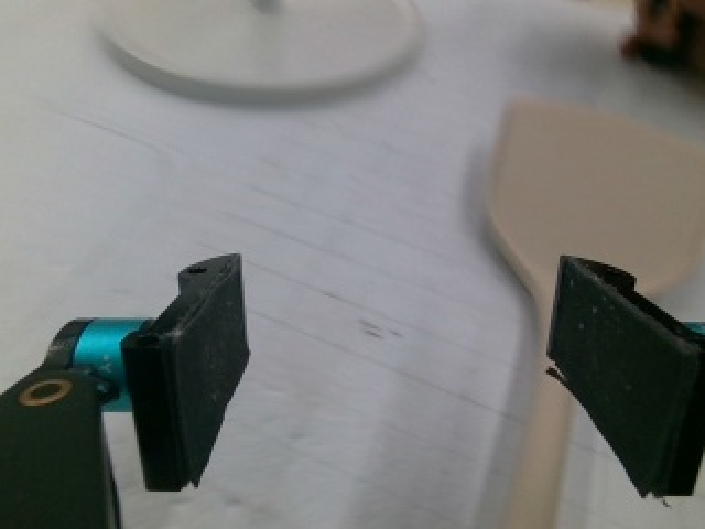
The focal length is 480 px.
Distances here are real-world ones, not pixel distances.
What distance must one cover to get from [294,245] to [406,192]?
2.54 inches

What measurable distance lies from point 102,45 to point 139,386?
0.993ft

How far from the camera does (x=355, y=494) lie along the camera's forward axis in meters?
0.140

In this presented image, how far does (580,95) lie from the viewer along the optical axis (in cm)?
31.3

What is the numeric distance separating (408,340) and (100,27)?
296 mm

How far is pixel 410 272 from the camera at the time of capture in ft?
0.651

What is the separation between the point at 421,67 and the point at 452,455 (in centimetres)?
25.4

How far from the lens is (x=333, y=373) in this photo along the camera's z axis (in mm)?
165

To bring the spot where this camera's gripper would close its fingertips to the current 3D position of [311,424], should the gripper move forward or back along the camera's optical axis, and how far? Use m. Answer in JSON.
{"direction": "forward", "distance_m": 0.040}

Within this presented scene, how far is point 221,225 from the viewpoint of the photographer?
0.677 ft

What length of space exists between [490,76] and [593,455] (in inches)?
9.86

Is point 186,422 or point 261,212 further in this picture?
point 261,212

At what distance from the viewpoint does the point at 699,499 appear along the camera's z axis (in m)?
0.148

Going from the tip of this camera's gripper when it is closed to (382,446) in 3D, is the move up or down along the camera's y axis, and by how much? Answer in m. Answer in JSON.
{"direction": "down", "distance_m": 0.051}

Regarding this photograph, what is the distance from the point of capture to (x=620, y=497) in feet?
0.479

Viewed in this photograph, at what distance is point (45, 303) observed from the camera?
173 mm

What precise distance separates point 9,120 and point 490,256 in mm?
247

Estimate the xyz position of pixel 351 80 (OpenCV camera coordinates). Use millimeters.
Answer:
(-1, -104, 269)

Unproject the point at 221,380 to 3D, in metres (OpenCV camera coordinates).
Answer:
(-0.025, 0.022, 0.090)

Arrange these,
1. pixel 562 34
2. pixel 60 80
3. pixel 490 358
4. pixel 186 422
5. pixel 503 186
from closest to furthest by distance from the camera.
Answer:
pixel 186 422, pixel 490 358, pixel 503 186, pixel 60 80, pixel 562 34

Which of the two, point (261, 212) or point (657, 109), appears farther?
point (657, 109)

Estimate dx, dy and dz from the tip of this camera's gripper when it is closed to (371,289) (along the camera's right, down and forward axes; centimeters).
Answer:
(-0.3, 0.4, 7.8)

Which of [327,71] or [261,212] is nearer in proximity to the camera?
[261,212]

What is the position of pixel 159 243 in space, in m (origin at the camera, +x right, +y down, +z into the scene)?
(-0.080, -0.009, 0.196)

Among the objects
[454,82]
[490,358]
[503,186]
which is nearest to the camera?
[490,358]

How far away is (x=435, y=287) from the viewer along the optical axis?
194 millimetres

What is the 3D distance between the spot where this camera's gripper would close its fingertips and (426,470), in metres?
0.068
